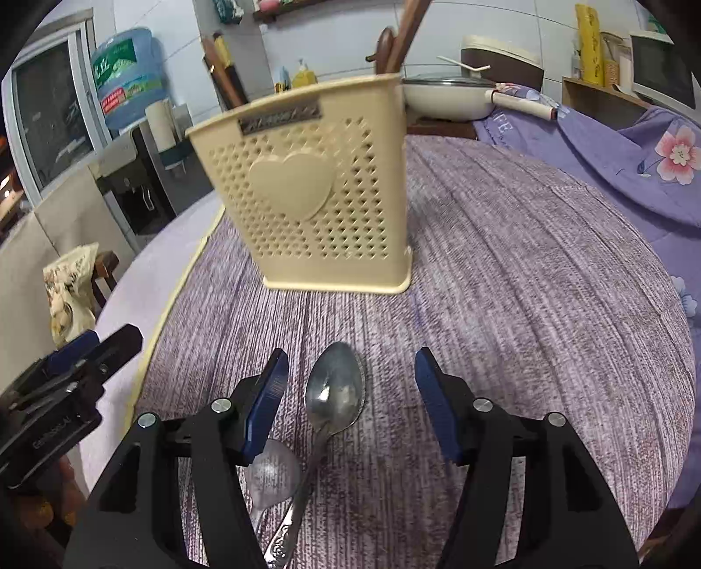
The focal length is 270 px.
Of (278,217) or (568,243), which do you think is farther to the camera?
(568,243)

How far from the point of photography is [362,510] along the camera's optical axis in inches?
4.09

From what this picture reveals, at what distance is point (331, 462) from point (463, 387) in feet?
0.302

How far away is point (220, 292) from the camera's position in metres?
0.251

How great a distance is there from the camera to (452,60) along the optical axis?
533 mm

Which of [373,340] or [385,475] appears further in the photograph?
[373,340]

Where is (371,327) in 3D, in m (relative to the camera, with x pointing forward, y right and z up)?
(0.191, 0.015, -0.032)

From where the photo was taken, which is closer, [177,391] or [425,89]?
[177,391]

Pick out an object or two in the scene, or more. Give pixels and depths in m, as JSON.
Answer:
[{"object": "metal spoon", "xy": [335, 390], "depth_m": 0.142}, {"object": "cream perforated utensil holder", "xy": [302, 184], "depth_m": 0.155}, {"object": "pan", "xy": [447, 101], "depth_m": 0.546}]

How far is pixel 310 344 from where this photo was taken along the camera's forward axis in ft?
0.624

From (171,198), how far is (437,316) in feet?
3.110

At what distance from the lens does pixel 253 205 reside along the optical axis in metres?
0.176

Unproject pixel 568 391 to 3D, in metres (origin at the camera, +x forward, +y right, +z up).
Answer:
(0.120, 0.139, -0.070)

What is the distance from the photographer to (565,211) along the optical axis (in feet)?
0.814

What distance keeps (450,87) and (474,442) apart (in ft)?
2.409

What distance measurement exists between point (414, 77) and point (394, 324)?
773 mm

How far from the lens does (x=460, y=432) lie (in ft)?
0.217

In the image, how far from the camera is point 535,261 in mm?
204
